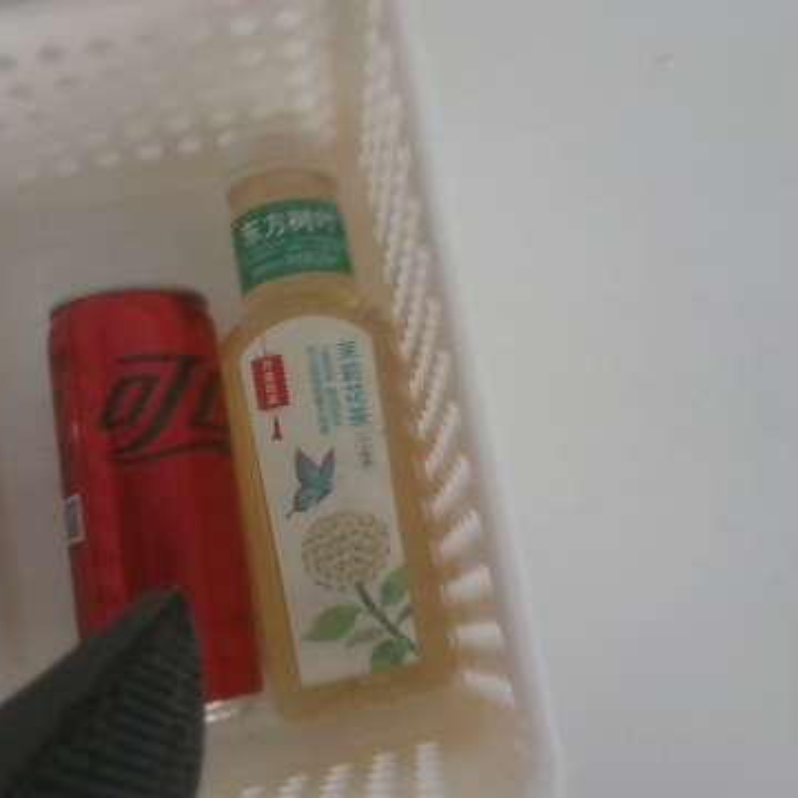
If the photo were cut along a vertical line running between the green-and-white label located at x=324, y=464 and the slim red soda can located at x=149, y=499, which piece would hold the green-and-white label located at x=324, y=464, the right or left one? right
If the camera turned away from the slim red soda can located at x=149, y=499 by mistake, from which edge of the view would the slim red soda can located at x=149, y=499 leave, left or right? left
